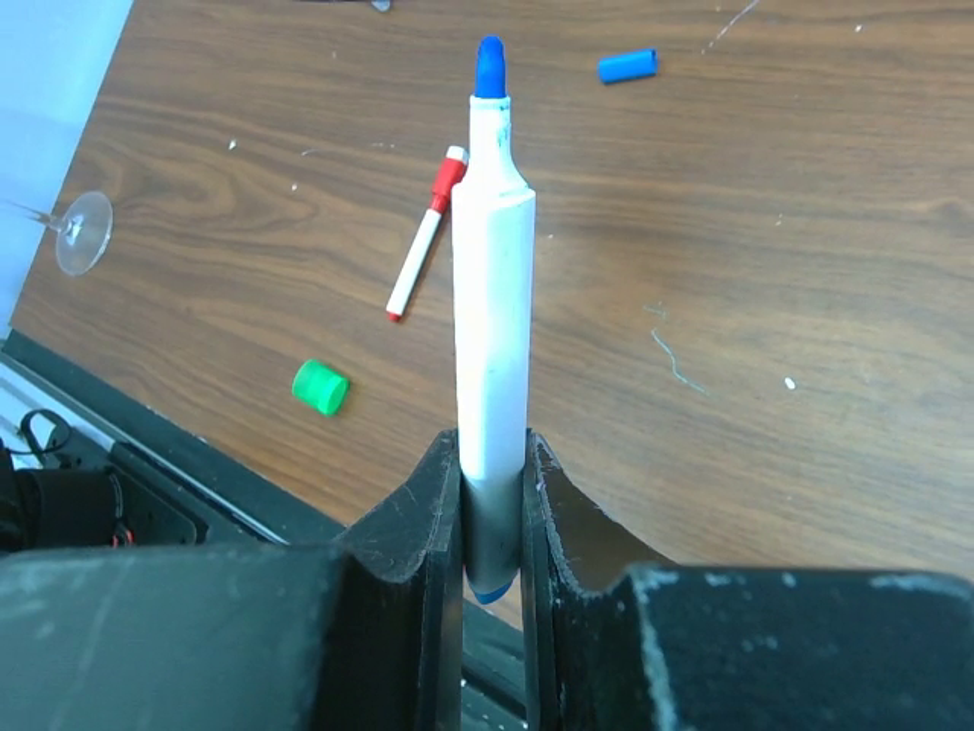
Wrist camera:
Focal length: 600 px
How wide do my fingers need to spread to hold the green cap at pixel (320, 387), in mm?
34 millimeters
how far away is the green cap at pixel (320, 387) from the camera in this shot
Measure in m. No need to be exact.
0.37 meters
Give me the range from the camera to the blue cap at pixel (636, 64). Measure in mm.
321 millimeters
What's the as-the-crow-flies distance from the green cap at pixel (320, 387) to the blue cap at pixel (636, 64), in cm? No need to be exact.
26 centimeters
